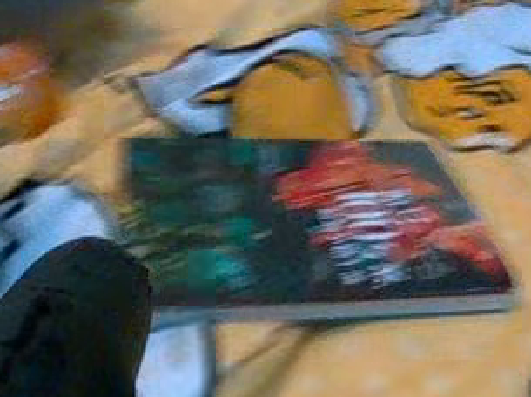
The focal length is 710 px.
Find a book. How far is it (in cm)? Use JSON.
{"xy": [302, 223], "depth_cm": 38.4}
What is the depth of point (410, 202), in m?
0.413
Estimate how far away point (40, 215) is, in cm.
37.6
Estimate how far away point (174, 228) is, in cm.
36.4
